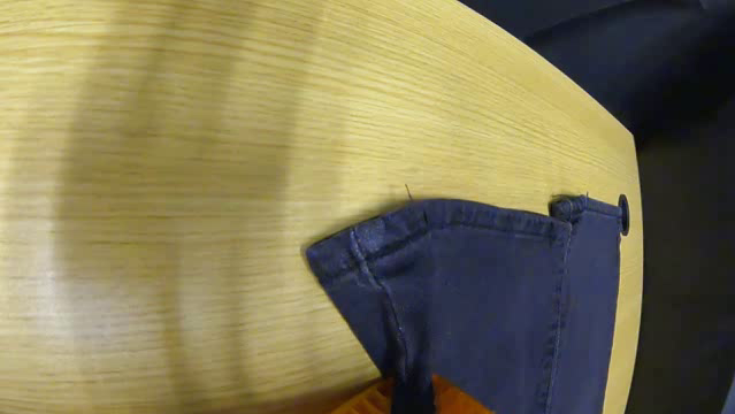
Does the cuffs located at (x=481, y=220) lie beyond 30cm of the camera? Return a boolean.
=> False
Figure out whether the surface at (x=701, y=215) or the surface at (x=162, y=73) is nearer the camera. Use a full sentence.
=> In the comparison between the surface at (x=162, y=73) and the surface at (x=701, y=215), the closer to the camera is the surface at (x=162, y=73).
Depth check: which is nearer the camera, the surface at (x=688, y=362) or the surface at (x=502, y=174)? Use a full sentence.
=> For the surface at (x=688, y=362) versus the surface at (x=502, y=174), closer to the camera is the surface at (x=502, y=174).
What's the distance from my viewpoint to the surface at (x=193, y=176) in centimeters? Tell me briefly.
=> The depth of the surface at (x=193, y=176) is 11.3cm.
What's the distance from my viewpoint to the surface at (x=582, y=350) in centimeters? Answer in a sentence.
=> The camera's distance to the surface at (x=582, y=350) comes out to 27.5cm.
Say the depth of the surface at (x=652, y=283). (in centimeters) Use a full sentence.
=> From where the picture was taken, the surface at (x=652, y=283) is about 46.5cm away.
